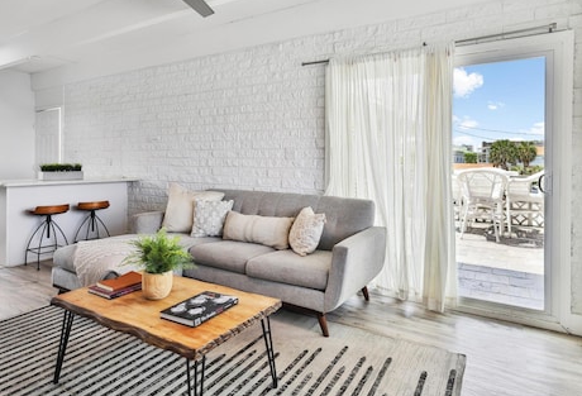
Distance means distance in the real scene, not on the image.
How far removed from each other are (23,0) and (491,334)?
5.16m

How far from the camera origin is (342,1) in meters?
3.31

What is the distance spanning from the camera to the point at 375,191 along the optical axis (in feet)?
10.6

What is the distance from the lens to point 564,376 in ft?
6.91

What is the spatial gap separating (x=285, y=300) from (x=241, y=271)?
45 cm

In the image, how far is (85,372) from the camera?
2.18 m

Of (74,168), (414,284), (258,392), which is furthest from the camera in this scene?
(74,168)

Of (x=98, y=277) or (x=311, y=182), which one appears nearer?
(x=98, y=277)

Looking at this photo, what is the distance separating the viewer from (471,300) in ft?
9.78

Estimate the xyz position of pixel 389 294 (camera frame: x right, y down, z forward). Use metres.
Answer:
(0.84, 0.81, 3.27)

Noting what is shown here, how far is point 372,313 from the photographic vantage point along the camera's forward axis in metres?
2.99

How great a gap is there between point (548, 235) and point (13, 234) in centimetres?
511

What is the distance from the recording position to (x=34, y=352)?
7.92 ft

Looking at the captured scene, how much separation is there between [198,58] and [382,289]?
3282 millimetres

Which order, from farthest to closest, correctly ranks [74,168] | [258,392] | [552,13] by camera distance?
[74,168]
[552,13]
[258,392]

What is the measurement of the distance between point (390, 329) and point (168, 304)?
154 cm

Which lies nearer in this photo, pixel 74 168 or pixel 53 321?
pixel 53 321

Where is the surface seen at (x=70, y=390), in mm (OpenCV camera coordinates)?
(-1107, 959, 2023)

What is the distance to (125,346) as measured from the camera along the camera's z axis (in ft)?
8.16

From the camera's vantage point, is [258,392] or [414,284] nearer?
[258,392]

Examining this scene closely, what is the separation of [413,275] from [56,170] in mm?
4370

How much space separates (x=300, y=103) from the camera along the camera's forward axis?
145 inches

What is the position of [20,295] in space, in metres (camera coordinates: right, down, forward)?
(-2.33, 0.83, 3.43)
